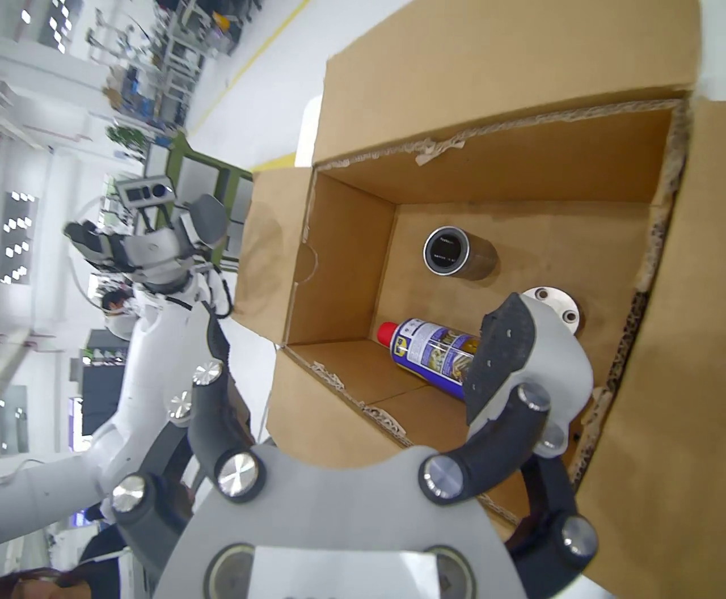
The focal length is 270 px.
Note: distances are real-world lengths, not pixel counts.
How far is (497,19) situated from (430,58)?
0.051 m

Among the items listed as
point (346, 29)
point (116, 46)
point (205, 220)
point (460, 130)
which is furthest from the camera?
point (116, 46)

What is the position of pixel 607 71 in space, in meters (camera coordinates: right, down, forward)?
(0.121, -0.105, 0.117)

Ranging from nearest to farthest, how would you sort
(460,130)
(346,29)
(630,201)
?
1. (460,130)
2. (630,201)
3. (346,29)

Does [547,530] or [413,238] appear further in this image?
[413,238]

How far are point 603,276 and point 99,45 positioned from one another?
620.7 centimetres

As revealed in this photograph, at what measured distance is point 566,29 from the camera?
12.9 centimetres

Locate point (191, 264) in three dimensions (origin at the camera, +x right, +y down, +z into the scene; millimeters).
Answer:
(-220, -30, 347)

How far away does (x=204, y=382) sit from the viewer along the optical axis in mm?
78

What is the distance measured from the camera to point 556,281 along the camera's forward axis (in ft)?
0.856

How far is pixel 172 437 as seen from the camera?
75 mm

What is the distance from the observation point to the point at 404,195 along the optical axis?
35.8 centimetres

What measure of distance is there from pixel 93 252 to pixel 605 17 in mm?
428

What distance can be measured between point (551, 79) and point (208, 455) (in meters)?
0.219

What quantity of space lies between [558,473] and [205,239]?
1.114ft

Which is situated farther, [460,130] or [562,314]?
[562,314]

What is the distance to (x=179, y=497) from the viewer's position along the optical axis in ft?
0.216

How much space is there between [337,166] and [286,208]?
0.295 ft

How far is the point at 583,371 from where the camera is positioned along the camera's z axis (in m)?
0.070

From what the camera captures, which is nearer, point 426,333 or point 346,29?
point 426,333

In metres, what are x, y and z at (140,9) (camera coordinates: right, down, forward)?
(-3.130, -3.958, 3.343)

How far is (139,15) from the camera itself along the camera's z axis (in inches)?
132.59

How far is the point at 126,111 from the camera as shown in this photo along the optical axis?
382.8cm
